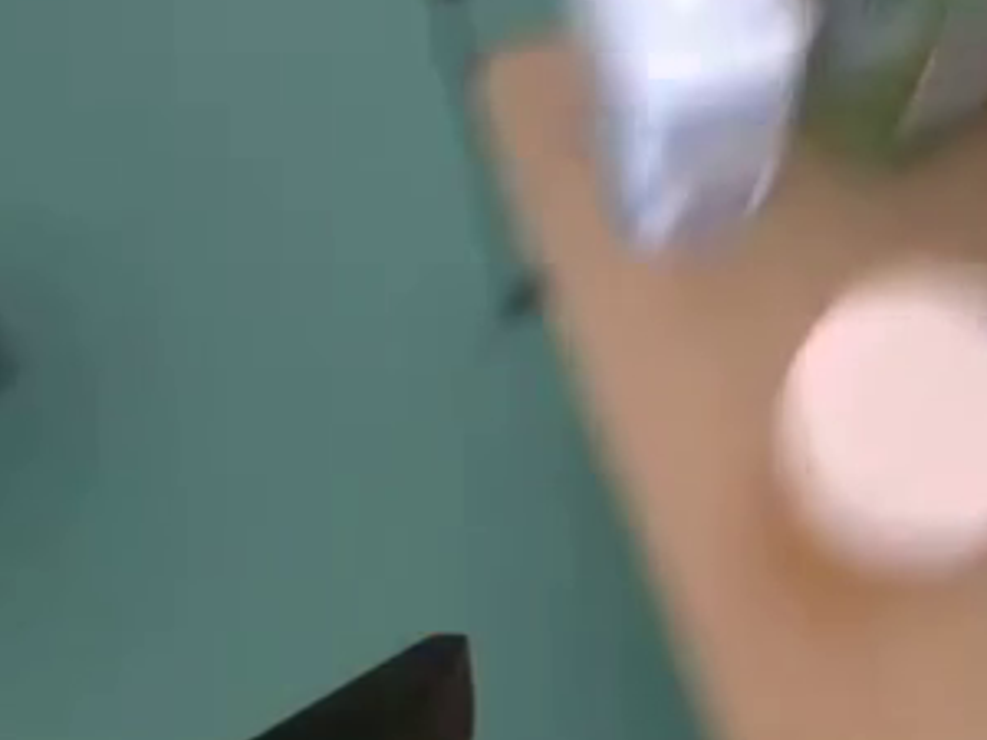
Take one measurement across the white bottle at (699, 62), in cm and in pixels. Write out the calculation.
Physical size ~ 4.0 cm
Edge pixels: (593, 75), (805, 50)
Size in the image = sqrt((805 - 593)**2 + (75 - 50)**2) = 213 px
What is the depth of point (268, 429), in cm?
38.3
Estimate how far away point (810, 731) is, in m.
0.219
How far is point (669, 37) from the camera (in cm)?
18.4
